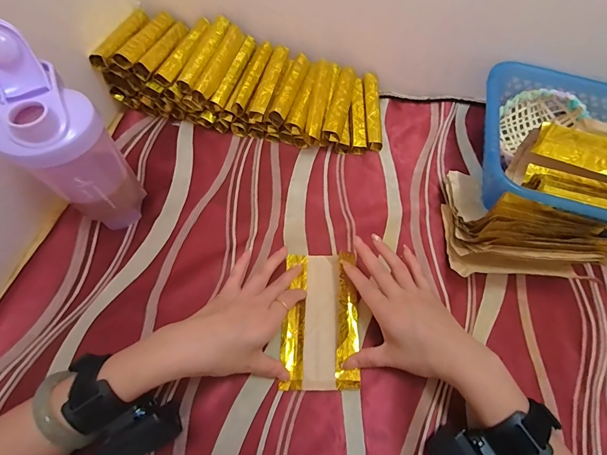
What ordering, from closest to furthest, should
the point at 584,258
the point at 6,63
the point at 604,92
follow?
the point at 6,63 → the point at 584,258 → the point at 604,92

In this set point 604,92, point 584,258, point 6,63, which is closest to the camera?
point 6,63

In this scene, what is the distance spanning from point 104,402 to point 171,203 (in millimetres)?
250

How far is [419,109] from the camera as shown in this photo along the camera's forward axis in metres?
0.54

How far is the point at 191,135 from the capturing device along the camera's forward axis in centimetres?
52.4

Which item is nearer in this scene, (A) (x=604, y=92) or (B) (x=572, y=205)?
(B) (x=572, y=205)

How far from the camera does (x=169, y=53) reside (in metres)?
0.49

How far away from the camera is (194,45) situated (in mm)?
497

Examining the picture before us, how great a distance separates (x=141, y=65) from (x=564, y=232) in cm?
57.2

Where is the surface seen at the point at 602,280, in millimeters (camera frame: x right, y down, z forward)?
(363, 64, 389)

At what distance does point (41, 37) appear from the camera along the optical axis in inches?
23.28

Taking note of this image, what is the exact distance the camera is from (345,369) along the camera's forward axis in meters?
0.36

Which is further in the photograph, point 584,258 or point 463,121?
point 463,121

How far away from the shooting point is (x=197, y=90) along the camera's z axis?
0.47 meters

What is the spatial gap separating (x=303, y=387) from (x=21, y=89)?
0.39 metres

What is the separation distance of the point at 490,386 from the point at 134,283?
0.39m

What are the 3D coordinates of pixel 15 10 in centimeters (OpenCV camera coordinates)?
(-42.3, -32.1, 53.2)

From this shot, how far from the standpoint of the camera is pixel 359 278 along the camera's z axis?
14.49 inches

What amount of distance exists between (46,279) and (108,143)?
168mm

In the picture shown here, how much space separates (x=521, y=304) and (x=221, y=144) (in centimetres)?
45.1

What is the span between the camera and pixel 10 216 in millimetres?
396

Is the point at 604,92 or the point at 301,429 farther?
the point at 604,92

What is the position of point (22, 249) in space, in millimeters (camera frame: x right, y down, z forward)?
(-323, 25, 416)
